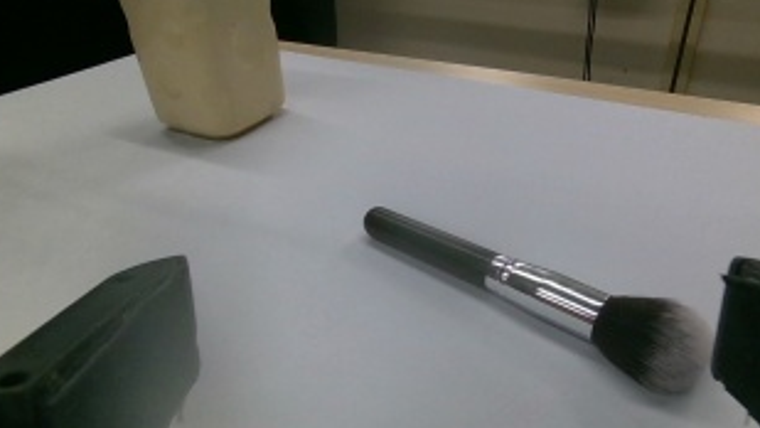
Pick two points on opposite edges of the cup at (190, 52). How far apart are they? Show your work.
True size ~ 9.9 cm
Edges: (138, 62), (276, 38)
Size in pixels = sqrt((276 - 138)**2 + (62 - 38)**2) = 140 px
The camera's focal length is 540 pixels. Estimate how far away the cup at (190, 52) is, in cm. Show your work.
Distance = focal length * true size / size in pixels = 540 * 9.9 / 140 = 38.2 cm
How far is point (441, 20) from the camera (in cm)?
159.4
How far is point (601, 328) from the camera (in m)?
0.198
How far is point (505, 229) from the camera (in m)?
0.281
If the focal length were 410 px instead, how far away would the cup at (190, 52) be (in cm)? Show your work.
Distance = focal length * true size / size in pixels = 410 * 9.9 / 140 = 29.0 cm
